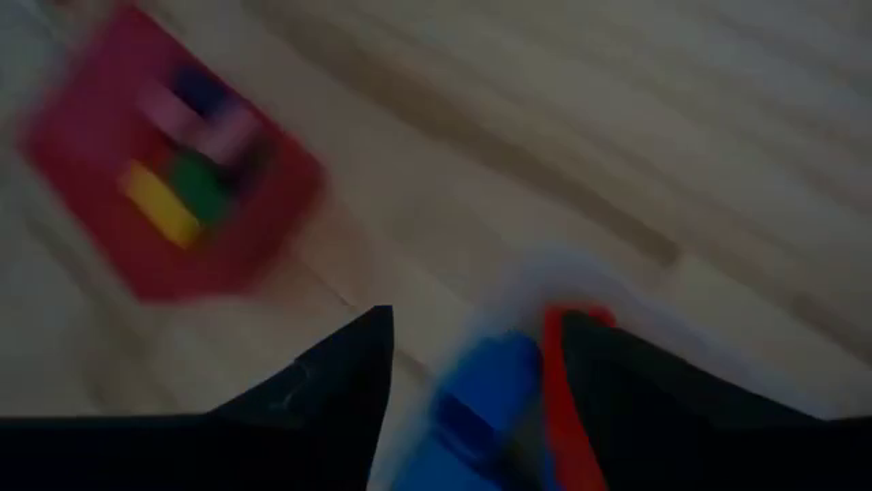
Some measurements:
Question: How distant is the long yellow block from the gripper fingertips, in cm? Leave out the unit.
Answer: 31.4

